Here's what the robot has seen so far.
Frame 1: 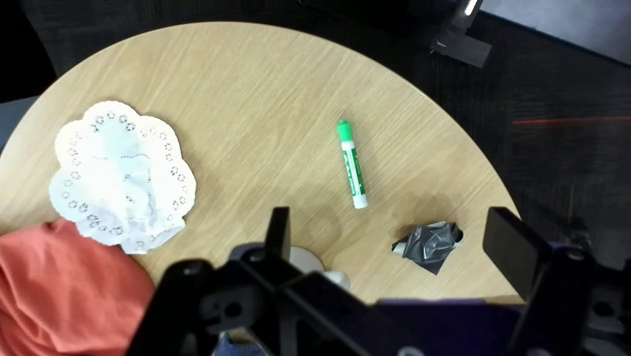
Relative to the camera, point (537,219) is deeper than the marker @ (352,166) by seventy-four centimetres.
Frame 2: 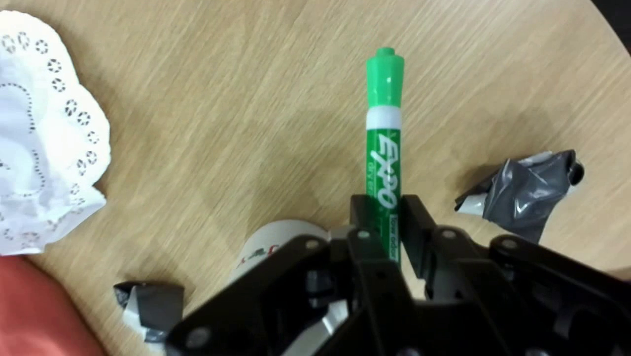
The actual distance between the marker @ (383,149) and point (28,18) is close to twenty-nine centimetres.
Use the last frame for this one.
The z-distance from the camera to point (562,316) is ten centimetres.
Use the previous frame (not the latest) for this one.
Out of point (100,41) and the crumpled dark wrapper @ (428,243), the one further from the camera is point (100,41).
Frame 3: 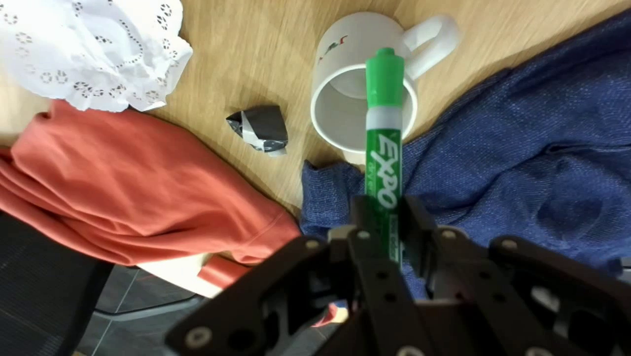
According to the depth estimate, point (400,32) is thirty-two centimetres from the camera.
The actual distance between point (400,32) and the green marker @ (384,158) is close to twenty centimetres.
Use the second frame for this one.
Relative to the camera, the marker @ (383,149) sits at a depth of sixteen centimetres.
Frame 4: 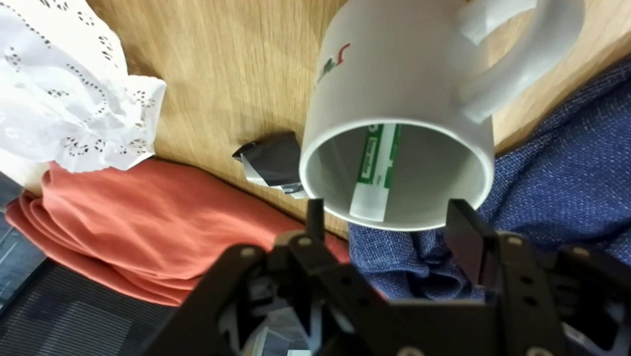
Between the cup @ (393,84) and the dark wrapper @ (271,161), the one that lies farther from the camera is the dark wrapper.
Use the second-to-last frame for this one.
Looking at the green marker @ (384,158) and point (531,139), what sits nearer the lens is the green marker @ (384,158).
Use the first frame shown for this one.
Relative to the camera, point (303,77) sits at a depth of forty-seven centimetres.
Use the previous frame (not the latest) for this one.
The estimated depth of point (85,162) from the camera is forty-five centimetres.
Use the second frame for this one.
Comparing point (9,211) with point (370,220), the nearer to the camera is point (370,220).
